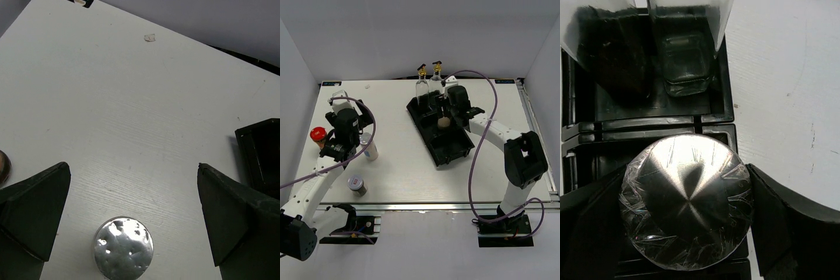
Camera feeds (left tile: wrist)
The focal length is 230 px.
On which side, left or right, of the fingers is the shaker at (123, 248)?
left

